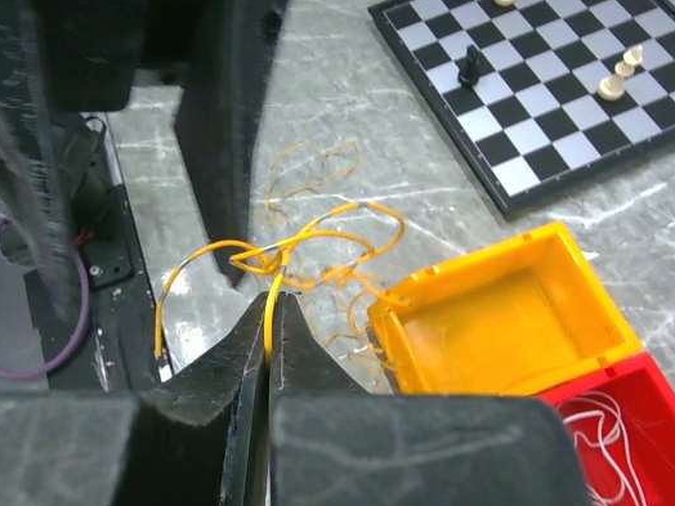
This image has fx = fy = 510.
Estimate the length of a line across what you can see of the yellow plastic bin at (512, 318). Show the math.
Physical span ~ 18.2 cm
Opposite edges: (390, 362), (602, 287)
Apparent span = sqrt((602 - 390)**2 + (362 - 287)**2) = 225 px
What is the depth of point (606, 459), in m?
0.414
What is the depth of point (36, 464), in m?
0.031
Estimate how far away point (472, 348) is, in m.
0.469
